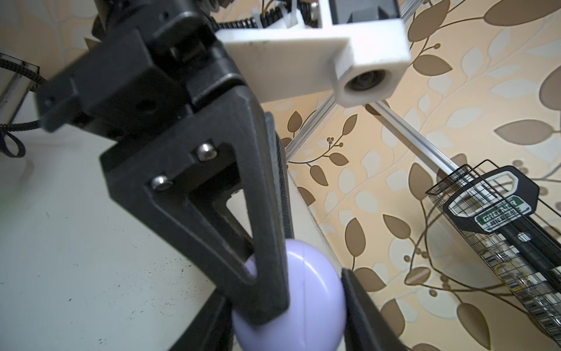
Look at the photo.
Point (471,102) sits 53.1 centimetres from the camera.
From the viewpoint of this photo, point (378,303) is 58.9 centimetres away.
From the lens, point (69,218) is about 27.3 centimetres away.
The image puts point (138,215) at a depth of 7.5 centimetres.
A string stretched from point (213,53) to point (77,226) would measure 35.1 centimetres.
